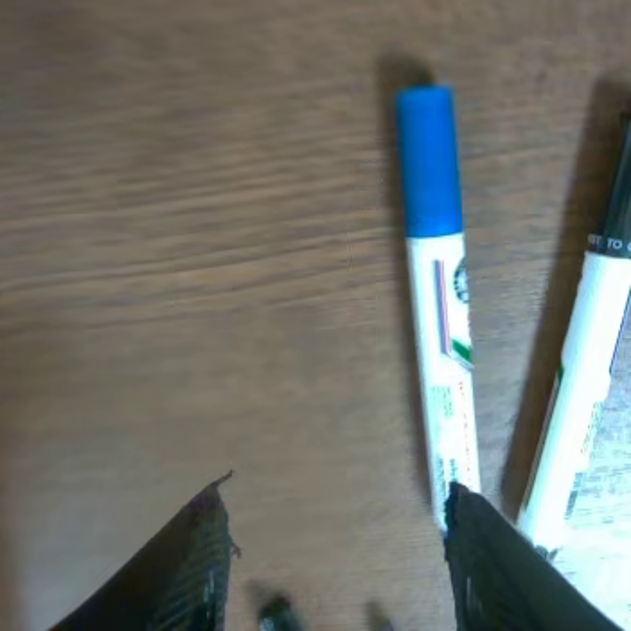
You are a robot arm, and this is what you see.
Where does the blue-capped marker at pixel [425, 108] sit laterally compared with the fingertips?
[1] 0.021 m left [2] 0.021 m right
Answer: [2] 0.021 m right
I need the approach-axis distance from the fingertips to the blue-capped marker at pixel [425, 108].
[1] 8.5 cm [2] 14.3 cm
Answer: [1] 8.5 cm
